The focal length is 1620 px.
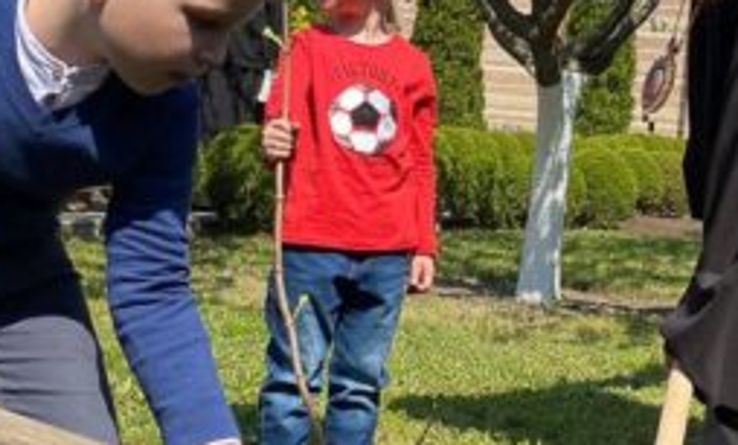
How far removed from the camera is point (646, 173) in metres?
15.9

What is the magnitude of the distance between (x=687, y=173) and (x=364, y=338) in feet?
3.75

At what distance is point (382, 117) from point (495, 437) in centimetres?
128

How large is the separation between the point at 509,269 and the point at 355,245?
22.8ft

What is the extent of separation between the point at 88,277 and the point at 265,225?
3.24 metres

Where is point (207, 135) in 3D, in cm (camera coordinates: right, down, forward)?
(-125, -69, 1279)

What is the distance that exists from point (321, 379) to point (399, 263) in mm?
586

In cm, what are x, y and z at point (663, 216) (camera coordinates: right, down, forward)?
(305, -6, 1659)

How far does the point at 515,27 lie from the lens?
8.81 m

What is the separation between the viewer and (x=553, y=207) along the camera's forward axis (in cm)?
949

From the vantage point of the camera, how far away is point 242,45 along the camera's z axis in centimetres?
1081

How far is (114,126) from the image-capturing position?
102 inches

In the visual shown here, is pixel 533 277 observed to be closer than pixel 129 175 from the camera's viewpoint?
No

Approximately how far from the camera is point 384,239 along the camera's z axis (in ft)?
14.4

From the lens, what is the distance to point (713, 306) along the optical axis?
3378 millimetres

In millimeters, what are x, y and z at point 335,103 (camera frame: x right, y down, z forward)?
(-92, -332, 4520)

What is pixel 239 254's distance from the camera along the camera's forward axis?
11.1 meters

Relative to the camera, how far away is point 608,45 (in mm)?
8791

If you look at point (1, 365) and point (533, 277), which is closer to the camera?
point (1, 365)

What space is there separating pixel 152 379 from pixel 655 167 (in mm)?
13869
